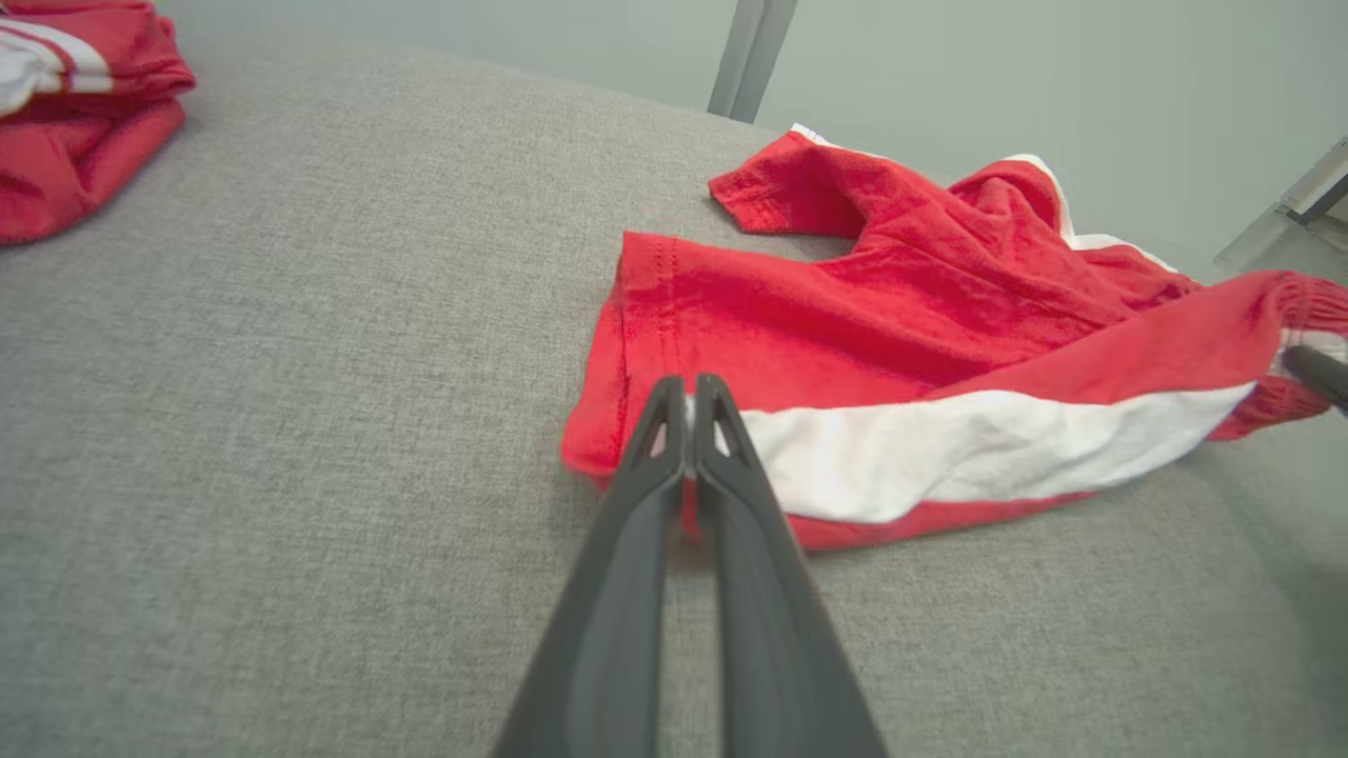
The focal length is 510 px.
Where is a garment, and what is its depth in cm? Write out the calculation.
Position in the image: (990, 364)
Edge pixels: (621, 256), (1199, 442)
Span in the image = √((1199 − 621)² + (442 − 256)²) = 607 px
True span ≈ 21.8 cm
Distance = focal length × true span ÷ span in the image = 510 × 21.8 ÷ 607 = 18.3 cm
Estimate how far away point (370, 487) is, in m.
0.13
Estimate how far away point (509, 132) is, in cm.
25.5
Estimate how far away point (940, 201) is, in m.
0.21
